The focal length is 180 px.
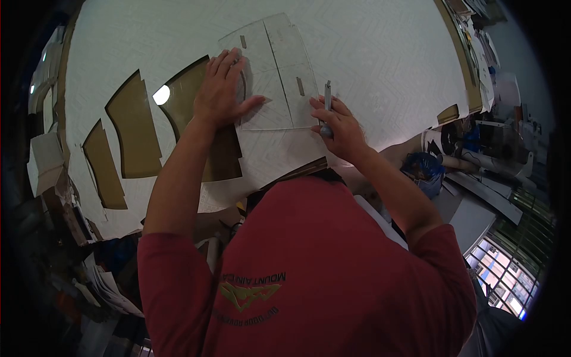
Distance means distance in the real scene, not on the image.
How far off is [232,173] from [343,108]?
0.883ft

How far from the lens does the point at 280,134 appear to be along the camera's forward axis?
0.374 metres

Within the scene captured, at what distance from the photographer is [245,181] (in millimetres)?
390

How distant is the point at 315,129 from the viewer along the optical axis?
0.371m

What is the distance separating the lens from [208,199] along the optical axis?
394mm

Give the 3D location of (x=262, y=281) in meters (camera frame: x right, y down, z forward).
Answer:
(-0.023, 0.124, 0.185)

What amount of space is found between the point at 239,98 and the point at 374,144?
323 mm

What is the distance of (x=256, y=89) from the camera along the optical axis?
341mm

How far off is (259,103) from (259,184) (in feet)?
0.556

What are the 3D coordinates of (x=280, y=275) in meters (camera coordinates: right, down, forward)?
(-0.003, 0.115, 0.184)

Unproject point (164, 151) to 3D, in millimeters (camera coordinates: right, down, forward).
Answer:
(-271, -51, 354)

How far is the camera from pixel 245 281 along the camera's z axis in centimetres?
18.7

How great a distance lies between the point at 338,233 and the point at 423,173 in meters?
1.623

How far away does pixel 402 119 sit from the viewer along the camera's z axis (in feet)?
1.262

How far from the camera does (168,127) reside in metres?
0.343

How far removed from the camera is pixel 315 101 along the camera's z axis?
0.345 metres
